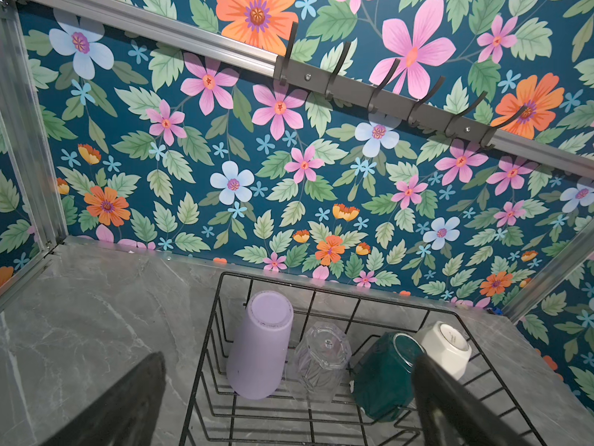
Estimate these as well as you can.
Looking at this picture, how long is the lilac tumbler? approximately 14.7 cm
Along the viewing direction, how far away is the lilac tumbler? approximately 31.4 cm
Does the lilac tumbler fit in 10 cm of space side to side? yes
